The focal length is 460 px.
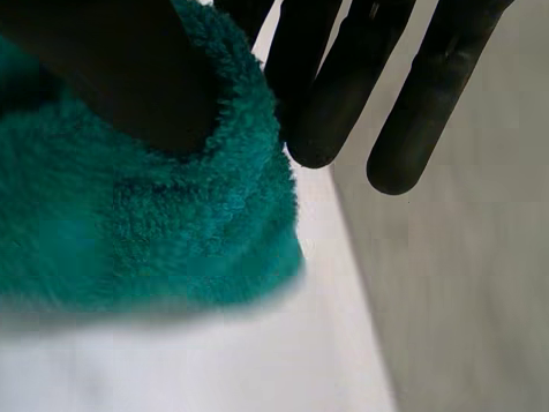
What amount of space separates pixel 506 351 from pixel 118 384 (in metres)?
0.545

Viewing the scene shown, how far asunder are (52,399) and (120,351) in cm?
4.1

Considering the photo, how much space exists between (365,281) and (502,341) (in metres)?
0.188

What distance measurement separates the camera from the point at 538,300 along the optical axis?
23.08 inches

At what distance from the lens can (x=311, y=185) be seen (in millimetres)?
584

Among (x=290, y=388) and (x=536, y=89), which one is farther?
(x=536, y=89)

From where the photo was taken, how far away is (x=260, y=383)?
0.333 metres

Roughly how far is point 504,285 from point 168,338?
0.494 meters

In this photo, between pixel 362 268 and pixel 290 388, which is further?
pixel 362 268

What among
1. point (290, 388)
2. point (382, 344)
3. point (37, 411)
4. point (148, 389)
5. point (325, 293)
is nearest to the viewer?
point (37, 411)

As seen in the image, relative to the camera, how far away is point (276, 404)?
34.6cm

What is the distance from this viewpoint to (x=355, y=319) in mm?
596

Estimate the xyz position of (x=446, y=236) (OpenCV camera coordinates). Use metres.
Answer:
(0.233, 0.040, 0.628)

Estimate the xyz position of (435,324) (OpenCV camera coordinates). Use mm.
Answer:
(220, 162, 639)

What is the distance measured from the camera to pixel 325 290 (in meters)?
0.520

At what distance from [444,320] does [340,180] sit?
23.9cm

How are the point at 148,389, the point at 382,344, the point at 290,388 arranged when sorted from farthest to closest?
the point at 382,344
the point at 290,388
the point at 148,389

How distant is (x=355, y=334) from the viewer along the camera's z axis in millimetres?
576

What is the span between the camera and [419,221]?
641 mm

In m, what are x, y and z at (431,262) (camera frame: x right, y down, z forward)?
(0.216, 0.077, 0.637)

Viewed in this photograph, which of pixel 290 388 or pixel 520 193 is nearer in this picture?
pixel 290 388

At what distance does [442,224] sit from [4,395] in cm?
56.6

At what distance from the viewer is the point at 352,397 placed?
1.651 feet
